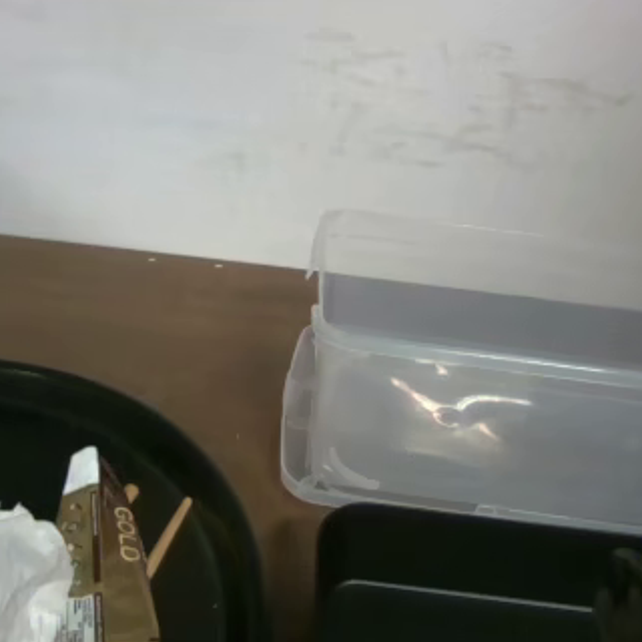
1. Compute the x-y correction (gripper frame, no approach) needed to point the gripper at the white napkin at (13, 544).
3.6 inches to the left; 3.3 inches down
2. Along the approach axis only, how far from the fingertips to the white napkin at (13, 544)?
3.9 inches
